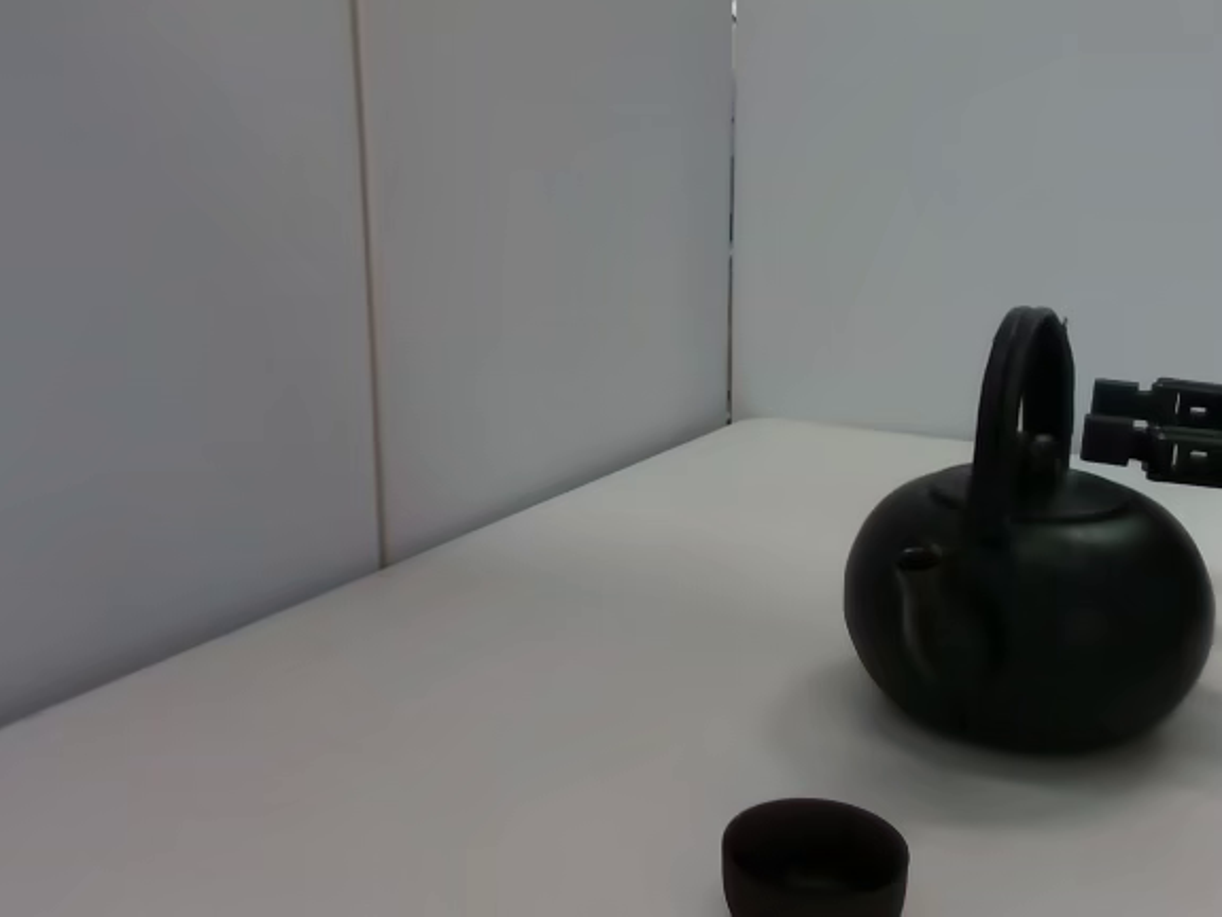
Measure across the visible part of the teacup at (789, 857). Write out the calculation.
Real size ≈ 5.3 cm
Opposite edges: (722, 857), (909, 857)
Size in pixels = 909 − 722 = 187 px
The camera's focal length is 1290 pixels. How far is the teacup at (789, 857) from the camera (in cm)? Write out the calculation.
Distance from the camera = focal length × real size / size in pixels = 1290 × 5.3 / 187 = 36.6 cm
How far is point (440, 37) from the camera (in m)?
0.677
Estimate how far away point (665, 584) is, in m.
0.651
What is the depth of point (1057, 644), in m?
0.438
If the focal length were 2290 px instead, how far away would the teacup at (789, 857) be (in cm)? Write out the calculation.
Distance from the camera = focal length × real size / size in pixels = 2290 × 5.3 / 187 = 64.9 cm
